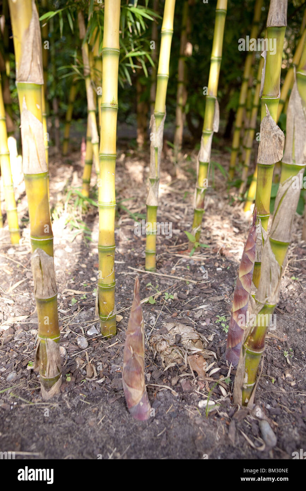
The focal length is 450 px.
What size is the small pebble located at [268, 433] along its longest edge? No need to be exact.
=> 5 centimeters.
